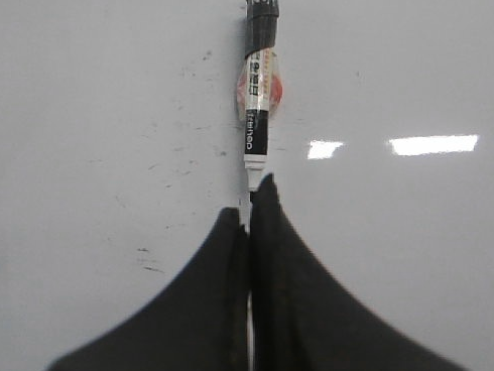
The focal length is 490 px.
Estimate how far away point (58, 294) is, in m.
0.328
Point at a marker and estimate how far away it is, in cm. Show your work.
Pixel: (260, 86)
Edge pixels: (238, 91), (281, 91)
Apparent size = 281 - 238 = 43 px
Actual size ≈ 2.8 cm
Depth = focal length × actual size / apparent size = 490 × 2.8 / 43 = 31.9 cm
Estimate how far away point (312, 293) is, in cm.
8.1
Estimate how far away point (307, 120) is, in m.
0.331
